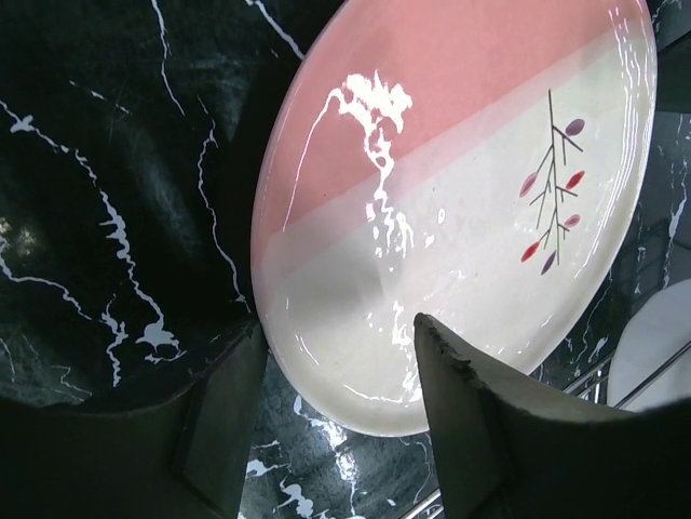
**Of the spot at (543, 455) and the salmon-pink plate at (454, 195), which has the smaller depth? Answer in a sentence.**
In the depth comparison of the spot at (543, 455) and the salmon-pink plate at (454, 195), the closer one is the spot at (543, 455).

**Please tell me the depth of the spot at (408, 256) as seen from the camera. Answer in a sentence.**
The z-distance from the camera to the spot at (408, 256) is 15.9 cm.

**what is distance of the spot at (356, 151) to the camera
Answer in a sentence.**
Looking through the camera, the spot at (356, 151) is about 12.9 cm away.

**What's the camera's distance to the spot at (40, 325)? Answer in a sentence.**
The spot at (40, 325) appears at a camera distance of 11.6 cm.

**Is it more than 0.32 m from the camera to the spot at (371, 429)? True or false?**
False

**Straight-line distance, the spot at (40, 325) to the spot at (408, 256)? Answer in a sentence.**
A string stretched from the spot at (40, 325) to the spot at (408, 256) would measure 11.8 cm.

